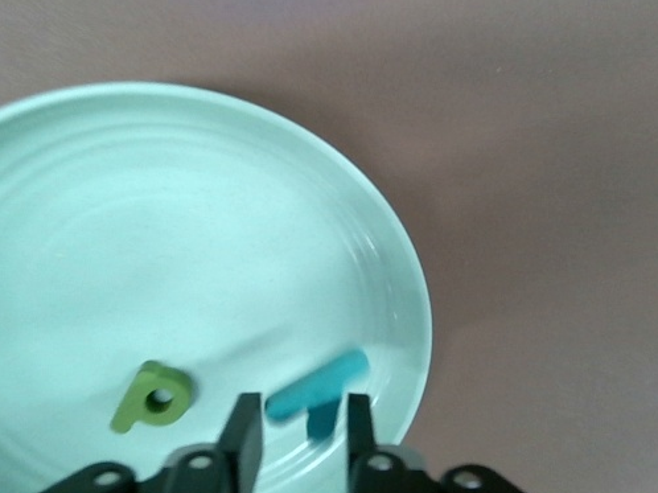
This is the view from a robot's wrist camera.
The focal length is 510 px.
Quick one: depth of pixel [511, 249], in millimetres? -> 218 mm.
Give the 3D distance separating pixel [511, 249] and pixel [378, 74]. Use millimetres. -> 94 mm.
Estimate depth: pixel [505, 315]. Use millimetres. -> 229 mm.
